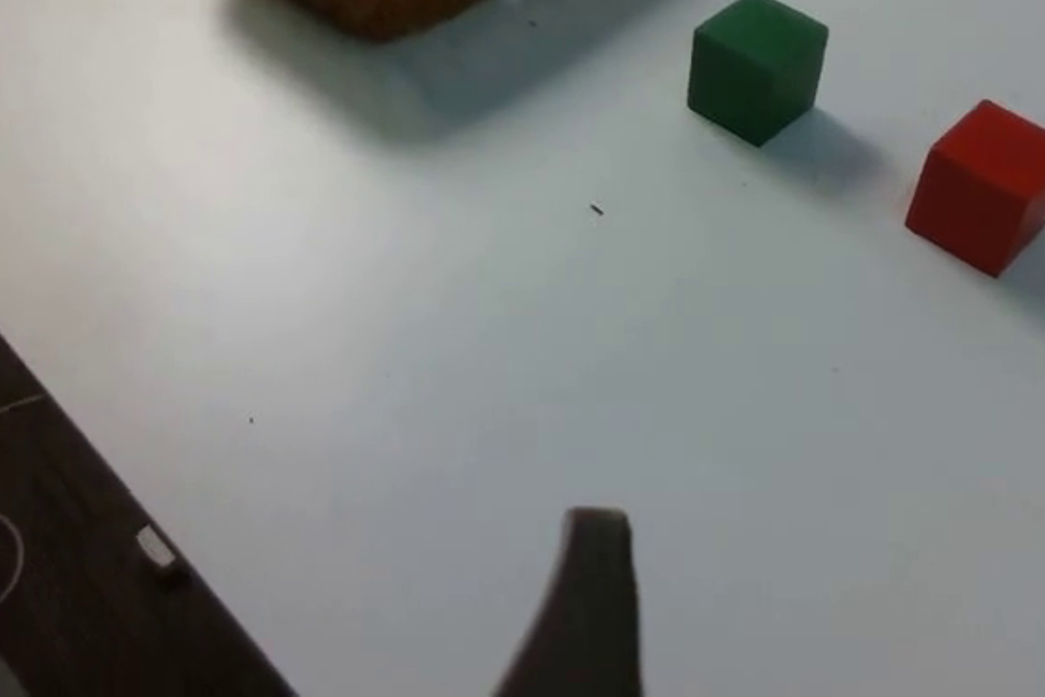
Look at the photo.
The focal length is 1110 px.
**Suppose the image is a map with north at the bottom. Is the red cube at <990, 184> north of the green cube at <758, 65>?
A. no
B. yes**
B. yes

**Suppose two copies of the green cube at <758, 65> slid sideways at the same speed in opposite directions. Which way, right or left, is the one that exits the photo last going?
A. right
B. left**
B. left

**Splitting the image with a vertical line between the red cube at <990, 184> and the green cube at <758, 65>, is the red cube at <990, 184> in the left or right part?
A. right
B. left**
A. right

